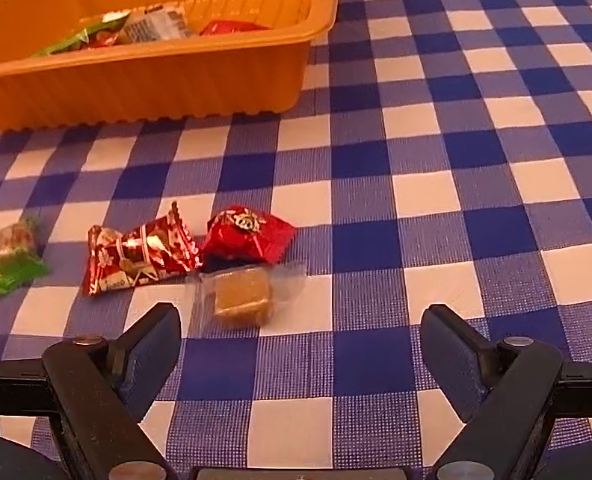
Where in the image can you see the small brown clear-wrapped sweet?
[241, 297]

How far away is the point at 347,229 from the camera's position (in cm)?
23.7

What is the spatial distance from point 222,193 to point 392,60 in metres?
0.139

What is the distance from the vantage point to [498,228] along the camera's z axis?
22.2cm

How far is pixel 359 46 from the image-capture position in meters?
0.339

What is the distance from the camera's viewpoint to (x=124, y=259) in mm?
228

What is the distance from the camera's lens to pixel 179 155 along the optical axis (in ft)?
0.954

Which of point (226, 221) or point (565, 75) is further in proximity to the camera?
point (565, 75)

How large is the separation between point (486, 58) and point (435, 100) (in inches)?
2.21

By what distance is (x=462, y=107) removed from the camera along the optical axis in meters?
0.282

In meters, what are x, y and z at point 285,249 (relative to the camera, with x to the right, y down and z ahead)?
(-0.004, 0.004, 0.229)

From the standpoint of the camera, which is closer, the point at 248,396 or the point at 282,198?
the point at 248,396

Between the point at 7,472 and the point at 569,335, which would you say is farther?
the point at 569,335

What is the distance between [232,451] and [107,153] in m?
0.195

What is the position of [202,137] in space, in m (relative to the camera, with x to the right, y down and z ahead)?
(-0.051, -0.055, 0.299)

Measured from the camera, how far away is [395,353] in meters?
0.192

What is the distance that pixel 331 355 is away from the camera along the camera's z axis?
0.196 metres
